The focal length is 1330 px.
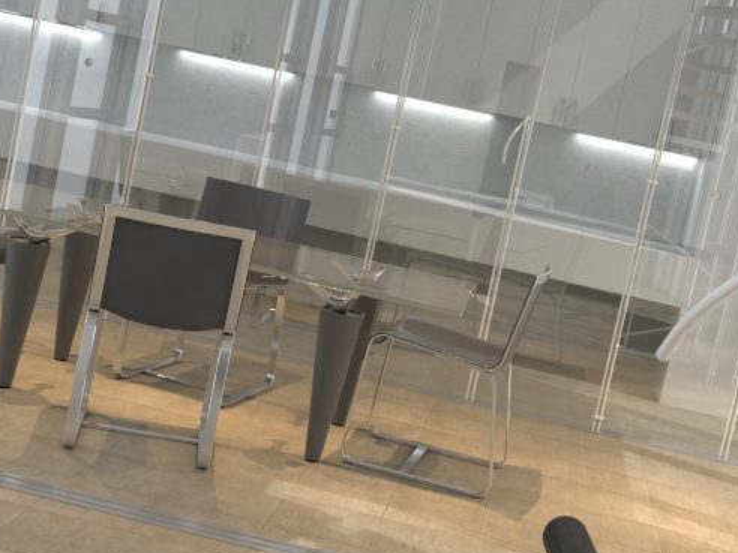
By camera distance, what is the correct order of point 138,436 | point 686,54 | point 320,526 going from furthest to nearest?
point 686,54
point 138,436
point 320,526

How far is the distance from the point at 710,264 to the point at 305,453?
8.21ft

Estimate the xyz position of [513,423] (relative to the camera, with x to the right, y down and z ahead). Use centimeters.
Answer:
(73, 74, 670)

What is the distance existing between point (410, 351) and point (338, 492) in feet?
6.53

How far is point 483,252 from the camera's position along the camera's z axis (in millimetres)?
6860

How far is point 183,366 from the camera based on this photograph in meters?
6.49

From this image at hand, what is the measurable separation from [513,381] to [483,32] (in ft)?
5.92

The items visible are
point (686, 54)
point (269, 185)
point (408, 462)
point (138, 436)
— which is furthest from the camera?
point (269, 185)

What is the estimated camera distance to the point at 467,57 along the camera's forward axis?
6734 mm

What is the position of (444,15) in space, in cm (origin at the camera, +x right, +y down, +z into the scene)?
(39, -133, 671)

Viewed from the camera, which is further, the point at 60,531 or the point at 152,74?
the point at 152,74

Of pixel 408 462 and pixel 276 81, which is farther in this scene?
pixel 276 81

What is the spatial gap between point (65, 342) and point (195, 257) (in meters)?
1.55

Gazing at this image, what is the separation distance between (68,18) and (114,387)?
2231mm

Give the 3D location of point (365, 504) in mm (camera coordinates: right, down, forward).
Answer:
(-13, 843, 4964)

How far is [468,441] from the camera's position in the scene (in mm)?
6174

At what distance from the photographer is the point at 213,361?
5.49 meters

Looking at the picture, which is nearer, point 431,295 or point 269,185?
point 431,295

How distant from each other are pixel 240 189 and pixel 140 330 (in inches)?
44.6

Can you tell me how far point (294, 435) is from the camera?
18.7 feet

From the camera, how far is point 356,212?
22.6 ft

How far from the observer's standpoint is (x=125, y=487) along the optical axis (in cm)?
462

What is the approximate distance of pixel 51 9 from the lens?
7041mm
